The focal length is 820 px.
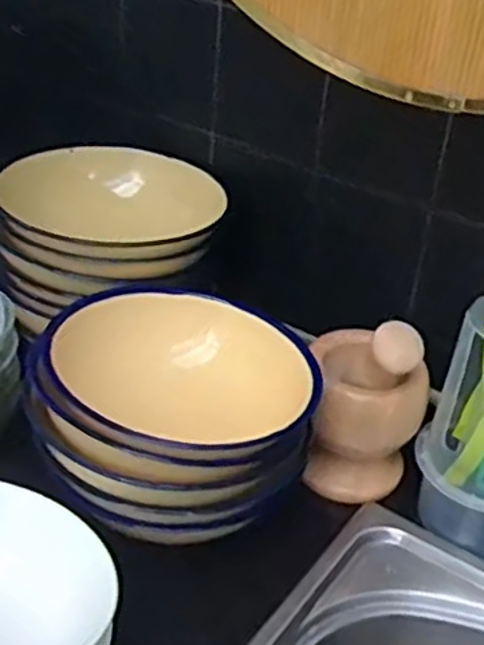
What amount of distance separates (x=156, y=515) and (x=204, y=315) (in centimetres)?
16.4

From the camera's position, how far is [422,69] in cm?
46.3

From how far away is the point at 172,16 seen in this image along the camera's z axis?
85.6 centimetres

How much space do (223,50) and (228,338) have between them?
0.251 metres

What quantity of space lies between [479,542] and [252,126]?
39.4cm

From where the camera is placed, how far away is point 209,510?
537 millimetres

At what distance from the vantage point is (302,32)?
1.580 ft

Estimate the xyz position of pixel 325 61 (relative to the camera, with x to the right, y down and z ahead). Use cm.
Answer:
(5.1, -15.8, 48.9)

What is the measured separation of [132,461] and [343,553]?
18.9 centimetres

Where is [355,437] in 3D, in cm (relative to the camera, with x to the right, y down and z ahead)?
(8.9, 8.9, 63.0)

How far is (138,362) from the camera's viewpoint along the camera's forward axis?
1.970 feet

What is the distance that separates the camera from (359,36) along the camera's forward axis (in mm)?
470

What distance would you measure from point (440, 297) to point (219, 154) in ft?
0.774

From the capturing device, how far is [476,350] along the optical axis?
56.7 cm

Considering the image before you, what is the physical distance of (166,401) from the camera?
0.584 m

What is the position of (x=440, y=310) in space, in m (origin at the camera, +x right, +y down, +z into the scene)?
(0.167, -0.010, 0.677)

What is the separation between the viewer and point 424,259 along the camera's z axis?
0.658 m

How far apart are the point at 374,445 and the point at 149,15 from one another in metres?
0.508
